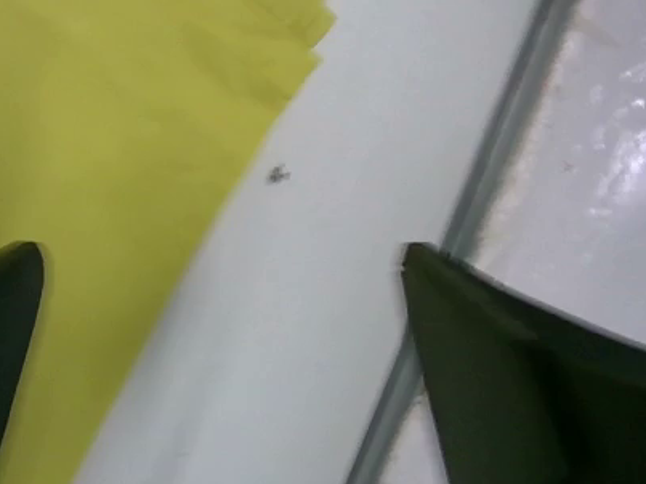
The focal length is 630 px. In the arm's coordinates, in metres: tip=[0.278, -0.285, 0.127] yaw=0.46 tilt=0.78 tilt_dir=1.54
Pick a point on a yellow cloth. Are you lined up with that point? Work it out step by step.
Yellow cloth: at (24, 18)
Spot straight below the gripper: (106, 170)
Gap right in the picture ≈ -0.028 m
Gap up in the picture ≈ 0.061 m
Picture right, in the arm's axes = (cos(yaw), sin(yaw)) = (cos(0.46), sin(0.46)) = (0.896, 0.444)
Picture up, in the arm's axes = (-sin(yaw), cos(yaw)) = (-0.444, 0.896)
Move = gap right × picture right + gap up × picture up = -0.028 × (0.896, 0.444) + 0.061 × (-0.444, 0.896) = (-0.052, 0.042) m
Goal = tip + move = (0.278, -0.285) + (-0.052, 0.042) = (0.226, -0.243) m
Length of the move = √((-0.052)² + 0.042²) = 0.067 m
Lined up (within 0.02 m)? 0.067 ≥ 0.02, so no
